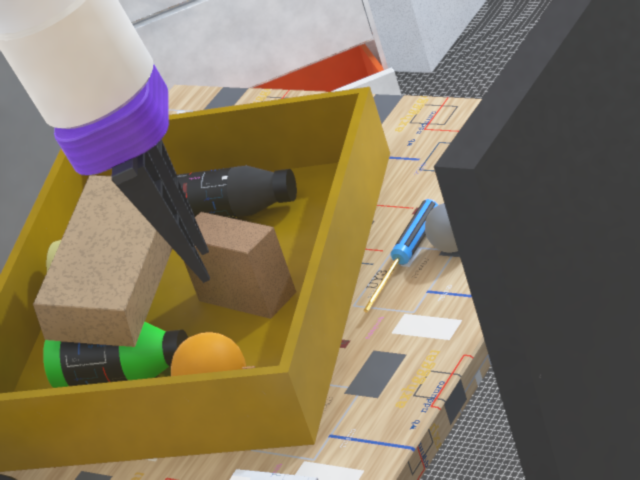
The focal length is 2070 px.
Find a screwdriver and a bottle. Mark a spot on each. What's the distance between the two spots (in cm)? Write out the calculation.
Screwdriver: pixel (406, 244), depth ≈ 177.0 cm
Bottle: pixel (111, 359), depth ≈ 170.9 cm
Offset across the image ≈ 26.4 cm
Depth offset = 177.0 - 170.9 = 6.1 cm
Distance = sqrt(offset across the image^2 + depth offset^2) = sqrt(26.4^2 + 6.1^2) = 27.1 cm
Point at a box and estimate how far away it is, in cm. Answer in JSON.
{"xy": [242, 267], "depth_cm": 173.7}
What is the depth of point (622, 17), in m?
1.021
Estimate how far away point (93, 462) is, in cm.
167.0
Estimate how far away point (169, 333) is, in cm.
171.2
